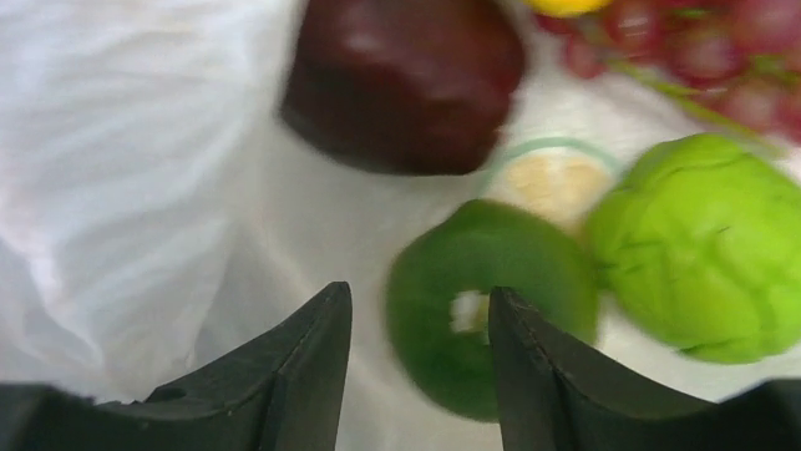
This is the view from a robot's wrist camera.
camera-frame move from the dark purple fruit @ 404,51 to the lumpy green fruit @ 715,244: 8 centimeters right, 5 centimeters down and 0 centimeters back
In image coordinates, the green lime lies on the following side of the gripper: right.
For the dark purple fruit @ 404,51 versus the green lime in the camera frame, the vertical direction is up.
